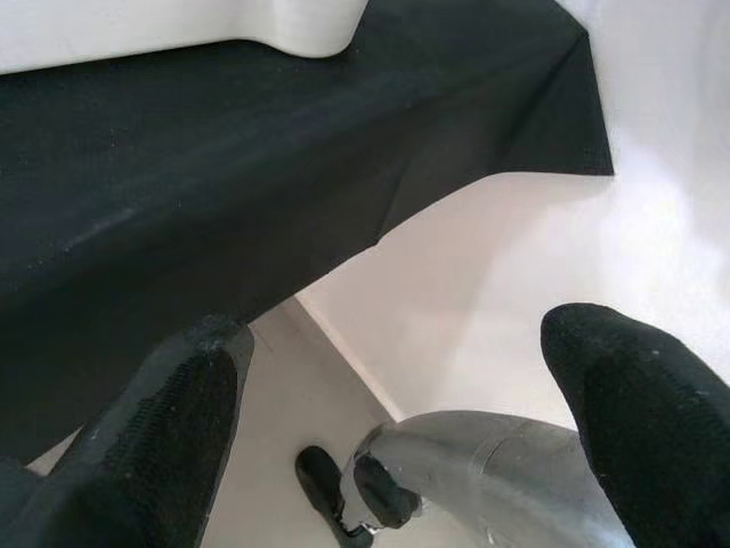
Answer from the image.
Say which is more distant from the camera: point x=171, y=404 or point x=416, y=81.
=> Point x=416, y=81.
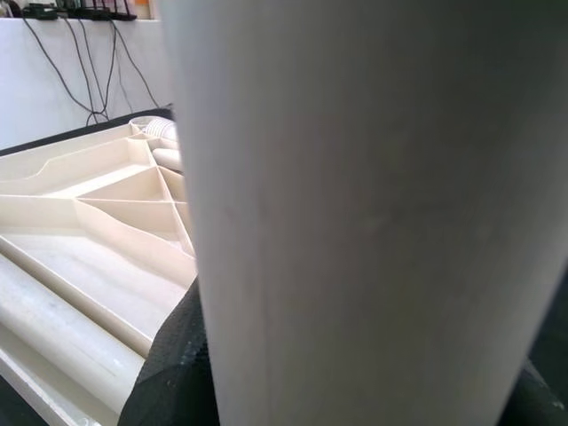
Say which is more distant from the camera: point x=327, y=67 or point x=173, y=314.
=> Point x=173, y=314.
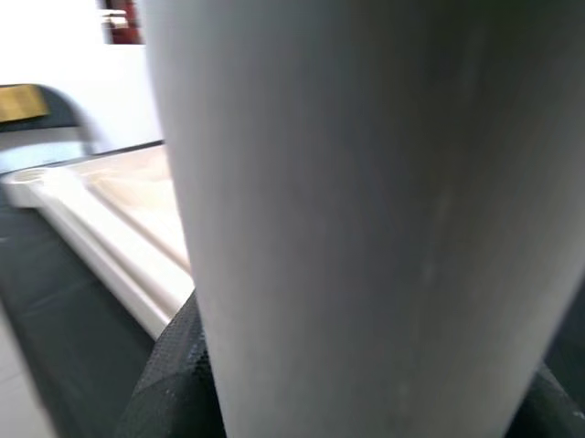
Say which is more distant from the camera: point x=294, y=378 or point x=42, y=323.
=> Point x=42, y=323.
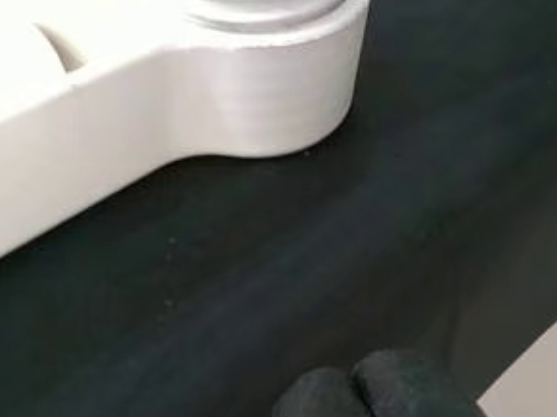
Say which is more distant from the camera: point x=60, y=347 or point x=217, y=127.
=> Point x=217, y=127.
